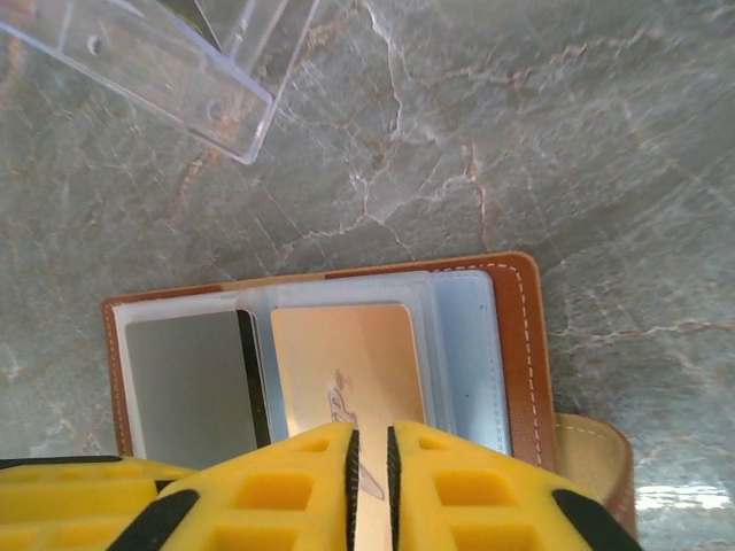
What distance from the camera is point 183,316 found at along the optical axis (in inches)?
6.08

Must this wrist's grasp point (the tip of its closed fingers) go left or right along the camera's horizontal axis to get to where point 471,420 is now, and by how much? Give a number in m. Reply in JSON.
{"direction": "right", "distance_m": 0.023}

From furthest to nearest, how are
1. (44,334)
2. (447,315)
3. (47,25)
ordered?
1. (44,334)
2. (47,25)
3. (447,315)

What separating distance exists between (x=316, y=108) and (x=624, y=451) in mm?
123

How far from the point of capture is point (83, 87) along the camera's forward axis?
0.17 metres

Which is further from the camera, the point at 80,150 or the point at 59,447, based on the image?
the point at 59,447

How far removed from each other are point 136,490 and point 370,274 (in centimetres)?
8.5

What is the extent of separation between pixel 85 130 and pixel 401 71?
0.424 ft

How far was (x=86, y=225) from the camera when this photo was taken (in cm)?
17.8

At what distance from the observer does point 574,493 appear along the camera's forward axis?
6.3 centimetres

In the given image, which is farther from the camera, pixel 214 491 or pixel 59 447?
pixel 59 447

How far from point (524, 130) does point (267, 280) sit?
8.9 centimetres

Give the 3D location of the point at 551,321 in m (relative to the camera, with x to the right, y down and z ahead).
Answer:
(0.047, 0.013, 0.116)

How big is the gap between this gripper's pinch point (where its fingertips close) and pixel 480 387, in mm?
29

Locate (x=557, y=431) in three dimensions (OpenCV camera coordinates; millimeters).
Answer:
(47, 41, 113)

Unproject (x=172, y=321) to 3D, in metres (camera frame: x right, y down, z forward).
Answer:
(-0.070, 0.018, 0.156)

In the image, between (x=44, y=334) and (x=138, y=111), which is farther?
(x=44, y=334)

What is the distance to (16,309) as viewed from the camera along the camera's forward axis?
0.658 ft

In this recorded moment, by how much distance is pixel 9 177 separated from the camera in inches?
7.61

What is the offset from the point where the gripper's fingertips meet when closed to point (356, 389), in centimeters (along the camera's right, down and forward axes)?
(-0.4, -0.4, 2.4)

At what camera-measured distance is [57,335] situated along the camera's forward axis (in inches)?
7.55

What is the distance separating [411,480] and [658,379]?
0.08 metres

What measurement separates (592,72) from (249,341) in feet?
0.40

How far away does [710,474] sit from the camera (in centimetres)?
10.6

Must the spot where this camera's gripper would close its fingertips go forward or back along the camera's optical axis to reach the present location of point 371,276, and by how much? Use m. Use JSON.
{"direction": "forward", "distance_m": 0.029}

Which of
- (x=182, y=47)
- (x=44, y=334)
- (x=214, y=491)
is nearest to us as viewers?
(x=214, y=491)

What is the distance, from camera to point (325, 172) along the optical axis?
13.7cm
